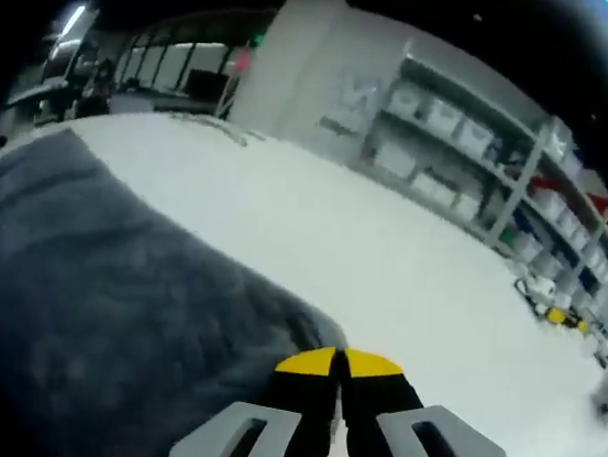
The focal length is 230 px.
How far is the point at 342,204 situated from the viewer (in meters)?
0.458

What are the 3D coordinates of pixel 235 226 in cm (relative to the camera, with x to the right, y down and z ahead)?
(-7.4, -0.3, 24.6)

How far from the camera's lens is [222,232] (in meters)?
0.226

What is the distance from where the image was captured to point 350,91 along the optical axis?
2.269 m

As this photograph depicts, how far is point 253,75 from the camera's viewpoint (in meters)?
2.338

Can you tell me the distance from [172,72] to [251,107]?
268.2 centimetres

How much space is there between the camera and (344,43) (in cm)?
207.0

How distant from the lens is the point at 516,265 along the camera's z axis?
629 mm

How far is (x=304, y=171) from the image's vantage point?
0.588 m

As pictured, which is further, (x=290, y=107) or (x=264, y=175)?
(x=290, y=107)

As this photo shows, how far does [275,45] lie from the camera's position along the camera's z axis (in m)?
2.155

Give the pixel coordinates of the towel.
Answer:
(109, 298)

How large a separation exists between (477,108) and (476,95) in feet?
1.069

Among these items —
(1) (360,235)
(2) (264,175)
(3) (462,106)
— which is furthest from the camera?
(3) (462,106)

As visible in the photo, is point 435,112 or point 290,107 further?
point 290,107

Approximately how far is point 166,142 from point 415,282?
1.795 feet

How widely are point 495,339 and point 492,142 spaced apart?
269.9cm

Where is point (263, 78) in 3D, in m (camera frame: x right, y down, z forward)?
(-0.530, -1.769, 2.337)
